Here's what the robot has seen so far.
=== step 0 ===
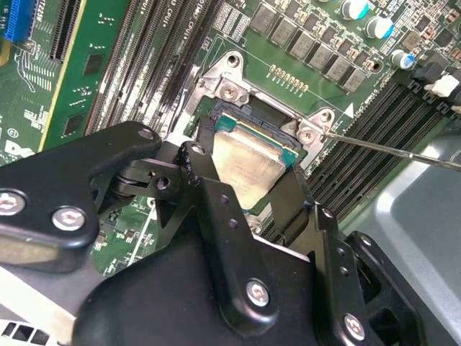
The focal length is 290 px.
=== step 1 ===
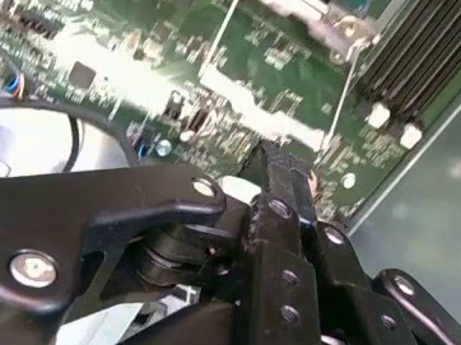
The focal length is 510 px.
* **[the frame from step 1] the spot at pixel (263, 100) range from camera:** 25.5 cm
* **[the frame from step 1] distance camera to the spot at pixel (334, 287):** 10.5 cm
